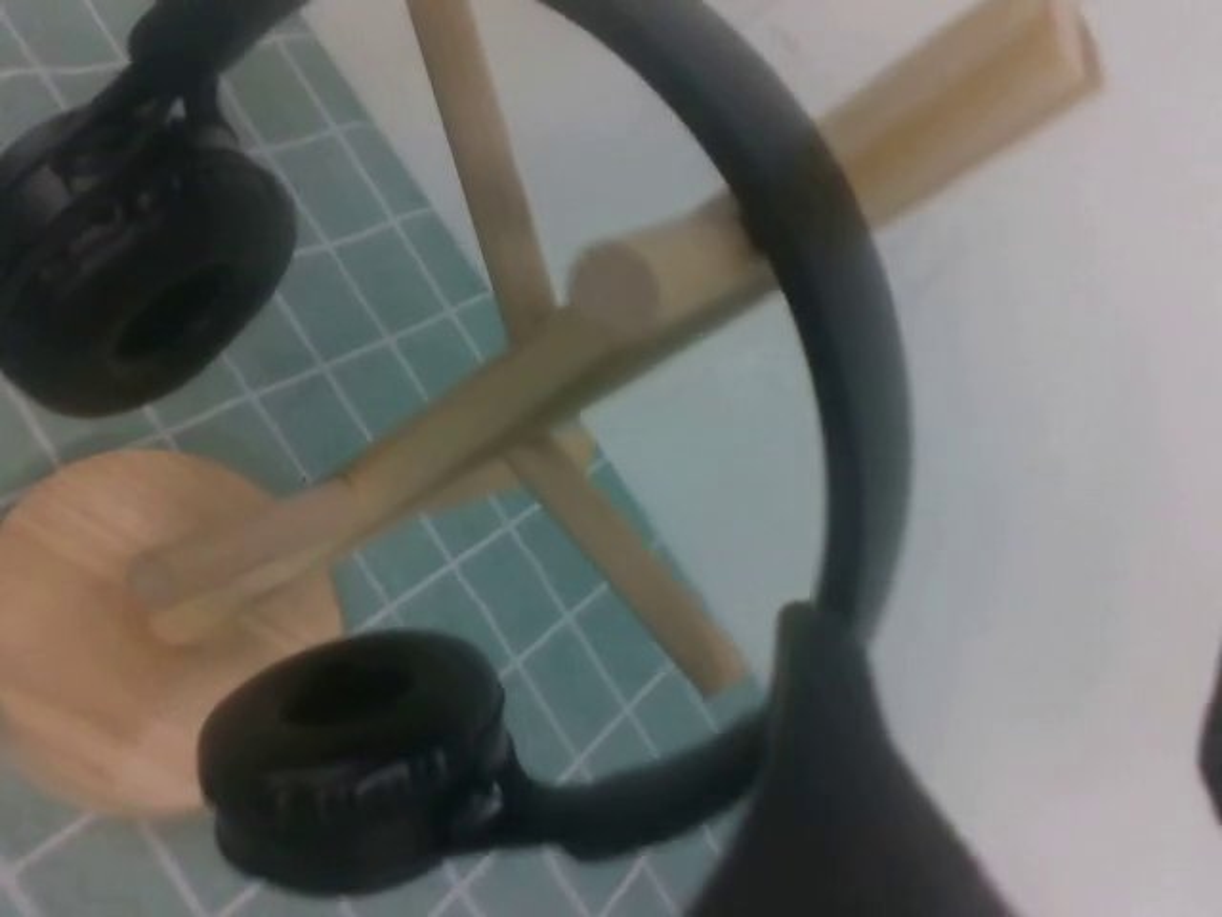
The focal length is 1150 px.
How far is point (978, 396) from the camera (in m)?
0.48
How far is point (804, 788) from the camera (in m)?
0.08
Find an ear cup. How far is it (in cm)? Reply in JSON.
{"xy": [346, 765], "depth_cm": 23.1}
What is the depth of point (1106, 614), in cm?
49.6
